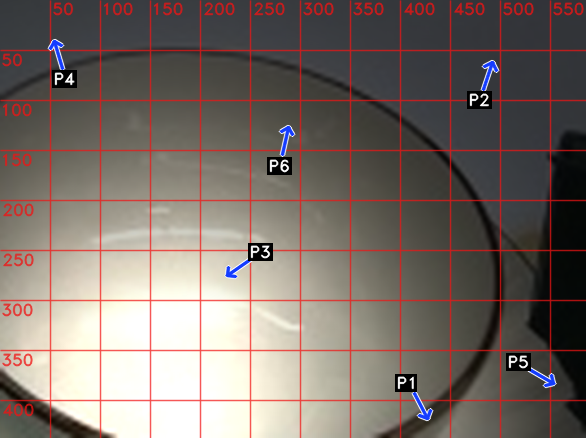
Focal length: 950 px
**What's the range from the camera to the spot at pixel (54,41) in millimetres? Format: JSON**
{"value_mm": 340}

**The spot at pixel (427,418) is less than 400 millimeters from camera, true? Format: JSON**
{"value": true}

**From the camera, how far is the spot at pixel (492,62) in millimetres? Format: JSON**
{"value_mm": 378}

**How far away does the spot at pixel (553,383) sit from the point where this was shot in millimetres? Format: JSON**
{"value_mm": 226}

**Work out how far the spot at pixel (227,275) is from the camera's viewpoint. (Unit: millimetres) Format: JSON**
{"value_mm": 248}

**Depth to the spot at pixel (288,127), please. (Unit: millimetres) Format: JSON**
{"value_mm": 232}

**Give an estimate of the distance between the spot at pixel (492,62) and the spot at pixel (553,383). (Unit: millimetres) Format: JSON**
{"value_mm": 183}

